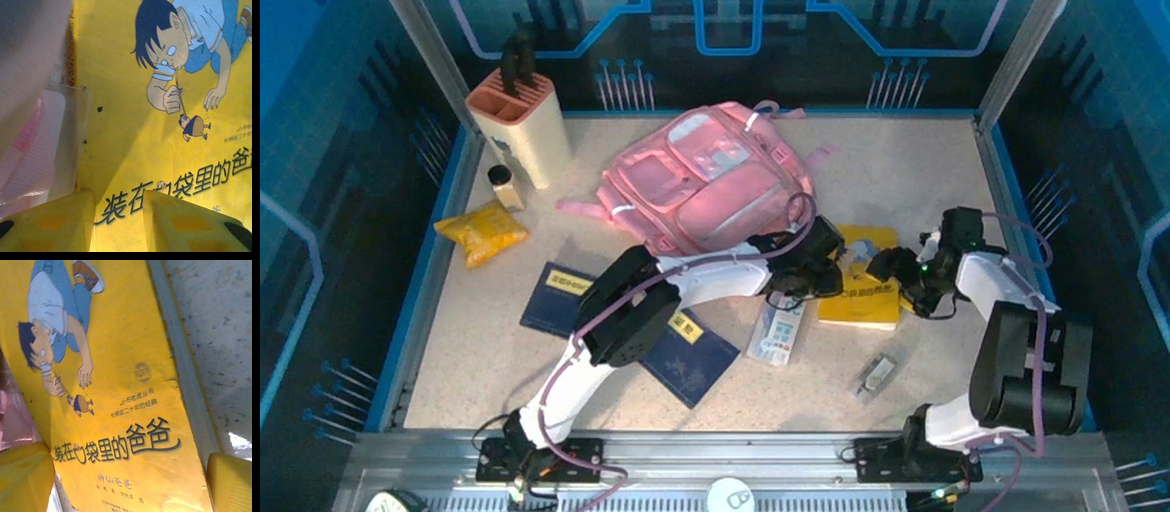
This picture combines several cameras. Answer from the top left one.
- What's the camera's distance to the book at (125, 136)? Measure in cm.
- It's 9.5 cm away.
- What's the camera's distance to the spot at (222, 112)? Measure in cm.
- It's 12.4 cm away.
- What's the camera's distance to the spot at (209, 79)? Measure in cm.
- It's 11.7 cm away.
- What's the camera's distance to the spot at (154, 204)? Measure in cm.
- It's 7.4 cm away.
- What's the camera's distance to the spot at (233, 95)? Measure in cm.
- It's 12.7 cm away.
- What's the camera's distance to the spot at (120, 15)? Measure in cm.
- It's 8.9 cm away.
